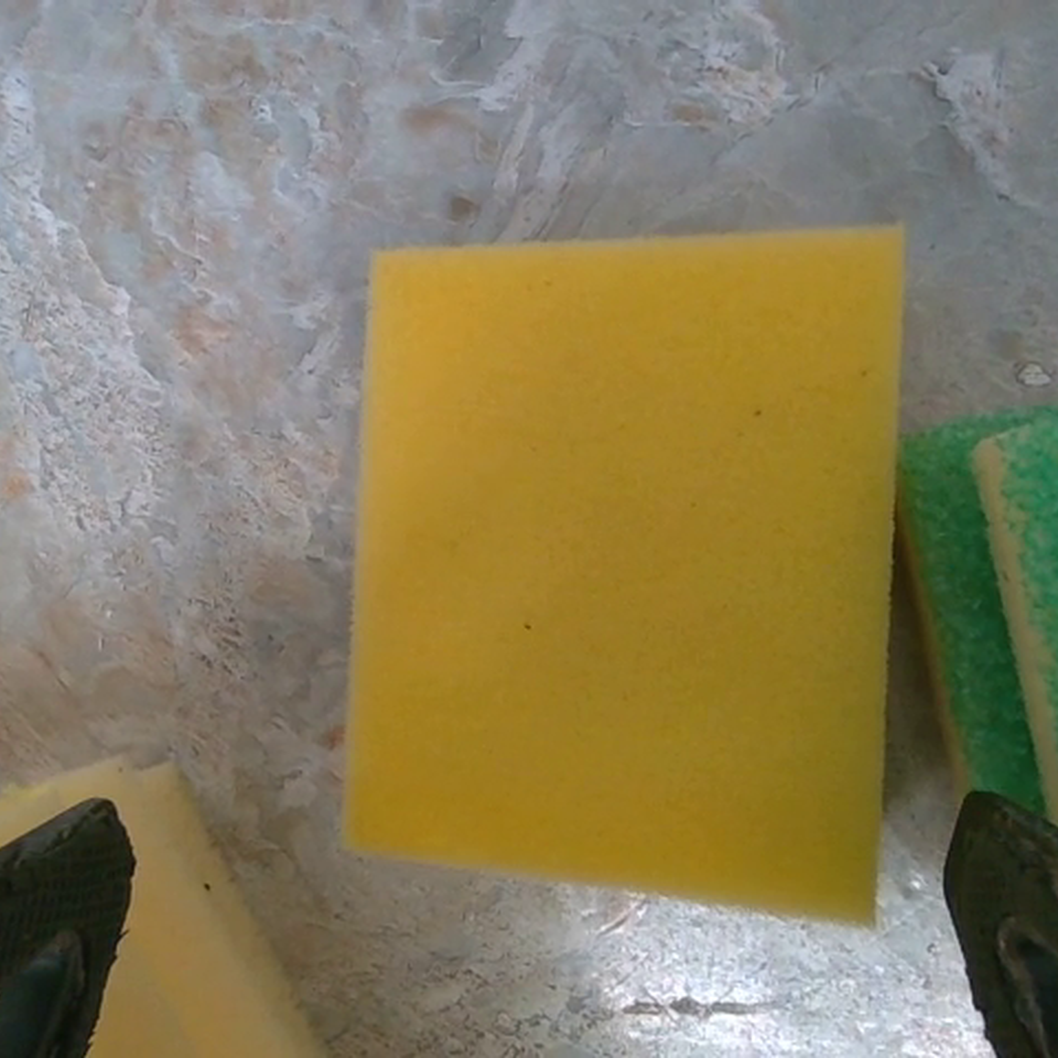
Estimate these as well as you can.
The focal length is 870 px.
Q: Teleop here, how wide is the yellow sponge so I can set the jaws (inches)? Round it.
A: 3 inches.
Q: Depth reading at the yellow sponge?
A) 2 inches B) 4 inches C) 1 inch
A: B) 4 inches
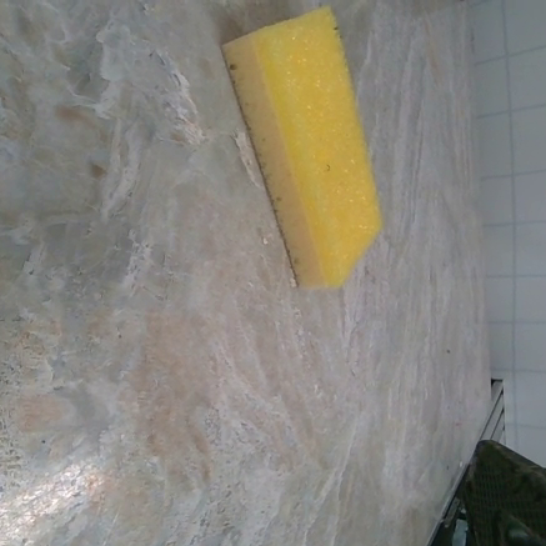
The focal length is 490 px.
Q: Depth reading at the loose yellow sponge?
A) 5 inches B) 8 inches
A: B) 8 inches
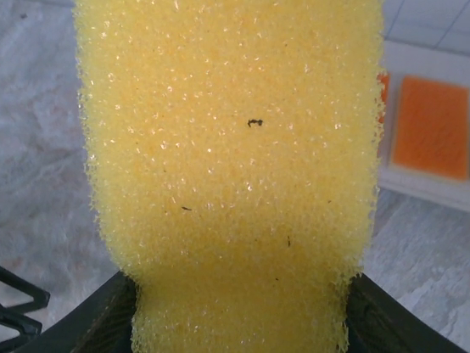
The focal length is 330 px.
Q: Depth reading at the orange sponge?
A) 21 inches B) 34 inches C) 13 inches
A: C) 13 inches
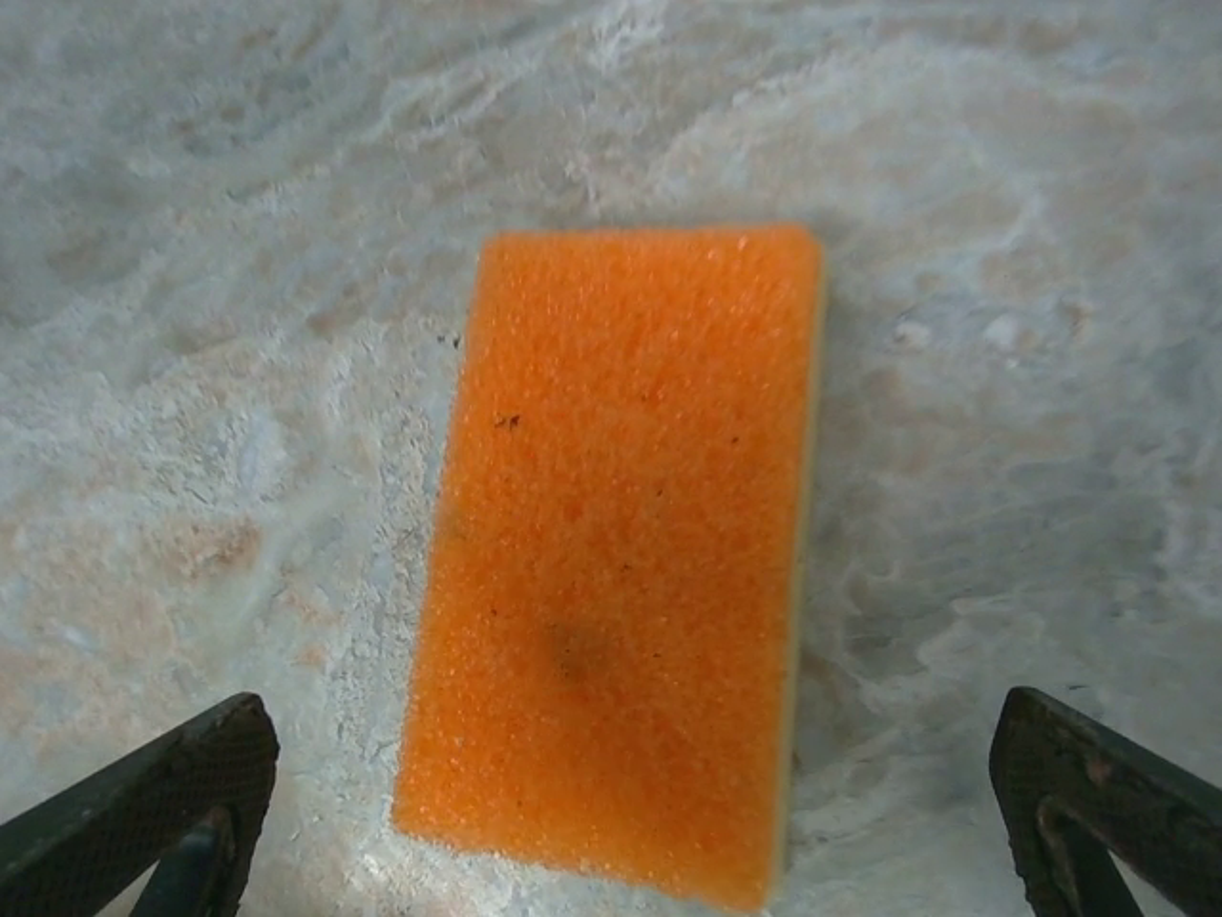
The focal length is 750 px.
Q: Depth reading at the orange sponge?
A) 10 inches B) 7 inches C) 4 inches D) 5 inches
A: D) 5 inches
